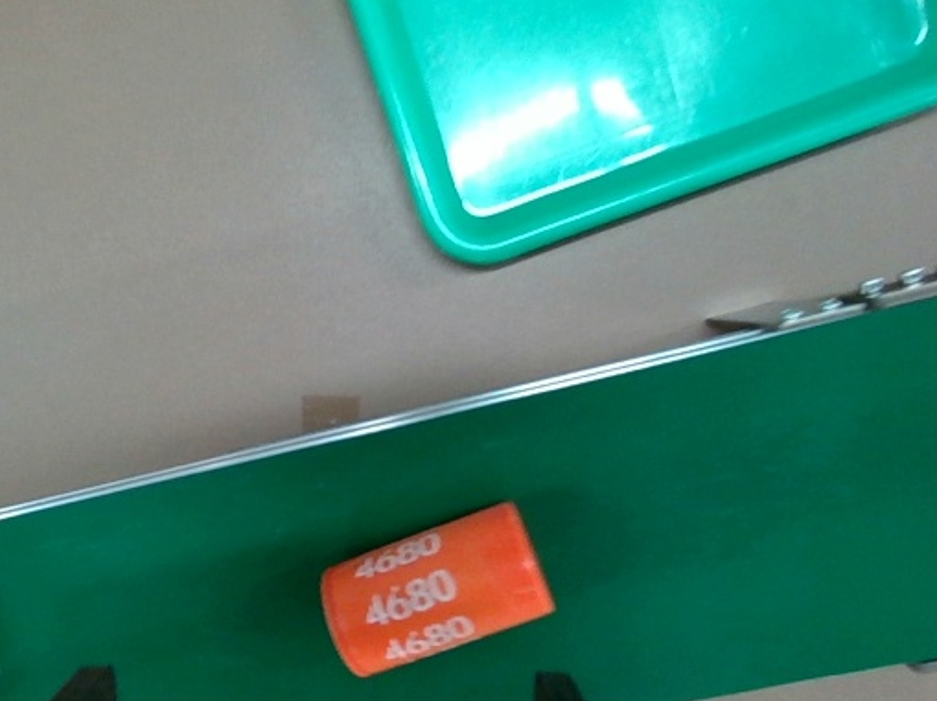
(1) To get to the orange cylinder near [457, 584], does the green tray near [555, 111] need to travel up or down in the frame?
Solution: Down
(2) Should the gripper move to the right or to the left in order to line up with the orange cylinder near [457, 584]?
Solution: Right
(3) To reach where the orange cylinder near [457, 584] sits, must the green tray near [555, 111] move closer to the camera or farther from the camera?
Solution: Closer
